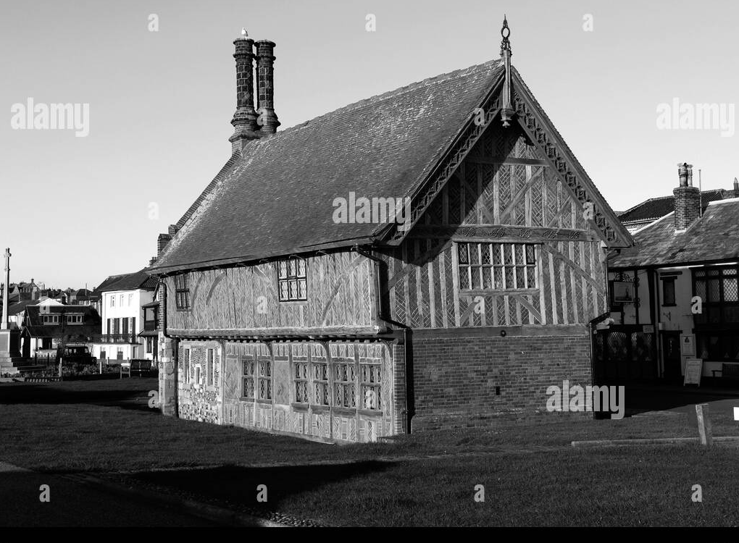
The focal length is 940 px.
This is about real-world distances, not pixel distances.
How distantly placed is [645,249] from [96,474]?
35.0 m

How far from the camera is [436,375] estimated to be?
23.1 m

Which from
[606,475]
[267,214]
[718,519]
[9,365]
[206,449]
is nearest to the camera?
[718,519]

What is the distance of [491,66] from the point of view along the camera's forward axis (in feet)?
82.0

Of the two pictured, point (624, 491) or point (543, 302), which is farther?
point (543, 302)

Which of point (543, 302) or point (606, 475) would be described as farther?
point (543, 302)

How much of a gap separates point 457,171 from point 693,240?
23.9 m

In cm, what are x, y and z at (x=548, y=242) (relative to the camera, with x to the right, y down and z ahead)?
(474, -76, 2490)

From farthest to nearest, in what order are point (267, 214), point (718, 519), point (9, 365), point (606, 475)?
1. point (9, 365)
2. point (267, 214)
3. point (606, 475)
4. point (718, 519)

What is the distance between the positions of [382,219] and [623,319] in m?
27.1

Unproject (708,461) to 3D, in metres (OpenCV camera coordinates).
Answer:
(5.96, 3.34, 16.65)

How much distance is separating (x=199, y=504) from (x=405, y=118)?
51.4 ft

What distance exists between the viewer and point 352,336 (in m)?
23.5

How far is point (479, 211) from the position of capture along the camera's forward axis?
2408 centimetres

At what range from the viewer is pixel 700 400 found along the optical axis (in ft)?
112

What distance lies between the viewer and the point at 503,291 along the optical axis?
2420 cm

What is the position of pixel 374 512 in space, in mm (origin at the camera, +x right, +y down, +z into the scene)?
(73, 3204, 12648)

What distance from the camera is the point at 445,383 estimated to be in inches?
915

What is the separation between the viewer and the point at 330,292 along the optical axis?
24.5 m

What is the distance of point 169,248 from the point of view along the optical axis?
3491cm

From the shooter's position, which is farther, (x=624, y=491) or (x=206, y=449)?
(x=206, y=449)

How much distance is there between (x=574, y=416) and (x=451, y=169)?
24.0 feet

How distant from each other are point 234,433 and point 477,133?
35.8 feet
